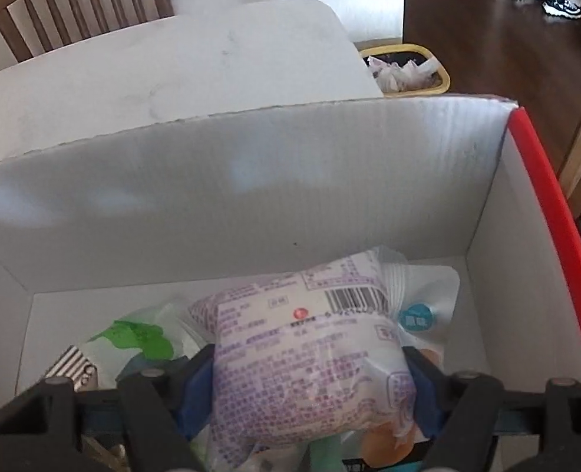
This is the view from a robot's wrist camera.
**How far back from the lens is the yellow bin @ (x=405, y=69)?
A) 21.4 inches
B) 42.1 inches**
B) 42.1 inches

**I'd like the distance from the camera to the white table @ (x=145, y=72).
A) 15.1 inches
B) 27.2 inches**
A) 15.1 inches

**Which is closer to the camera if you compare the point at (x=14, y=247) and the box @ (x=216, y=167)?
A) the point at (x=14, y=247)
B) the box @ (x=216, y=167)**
B) the box @ (x=216, y=167)

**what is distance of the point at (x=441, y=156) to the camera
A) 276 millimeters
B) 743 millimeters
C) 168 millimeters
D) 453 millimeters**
C) 168 millimeters

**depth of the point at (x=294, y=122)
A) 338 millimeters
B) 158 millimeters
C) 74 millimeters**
B) 158 millimeters

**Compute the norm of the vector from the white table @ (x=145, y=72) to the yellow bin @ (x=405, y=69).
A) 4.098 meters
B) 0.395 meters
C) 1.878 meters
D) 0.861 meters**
D) 0.861 meters

